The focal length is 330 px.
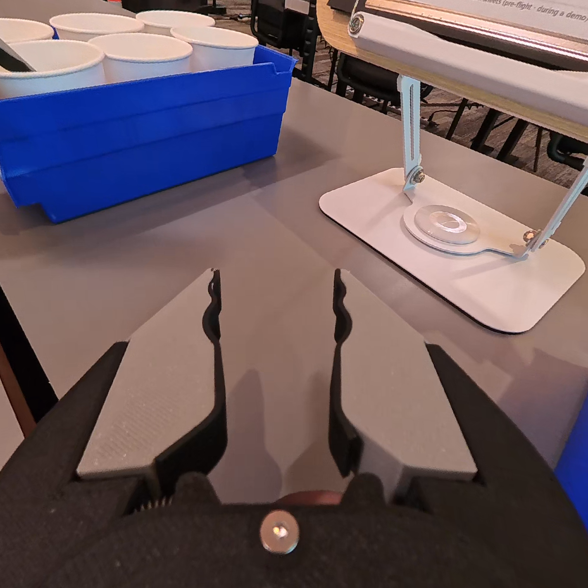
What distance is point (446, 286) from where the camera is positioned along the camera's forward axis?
0.29 m

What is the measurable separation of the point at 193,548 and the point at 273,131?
1.370ft

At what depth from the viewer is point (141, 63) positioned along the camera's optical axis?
27.4 centimetres

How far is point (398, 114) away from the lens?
2.68m

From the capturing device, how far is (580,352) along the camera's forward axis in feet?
0.84

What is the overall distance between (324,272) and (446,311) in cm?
10.1

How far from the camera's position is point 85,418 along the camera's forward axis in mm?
68

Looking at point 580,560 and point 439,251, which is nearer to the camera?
point 580,560

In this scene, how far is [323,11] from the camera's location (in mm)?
283

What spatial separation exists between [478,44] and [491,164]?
1.026 feet

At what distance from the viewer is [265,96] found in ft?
1.17

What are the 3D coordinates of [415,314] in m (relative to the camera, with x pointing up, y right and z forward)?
(-0.016, 0.093, 0.264)

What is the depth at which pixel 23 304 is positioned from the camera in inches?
8.92

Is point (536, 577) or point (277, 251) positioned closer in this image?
point (536, 577)

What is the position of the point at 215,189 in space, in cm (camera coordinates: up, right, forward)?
(11.2, -8.6, 35.9)

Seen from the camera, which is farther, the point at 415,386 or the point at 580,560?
the point at 415,386

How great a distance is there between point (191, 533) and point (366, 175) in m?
0.42
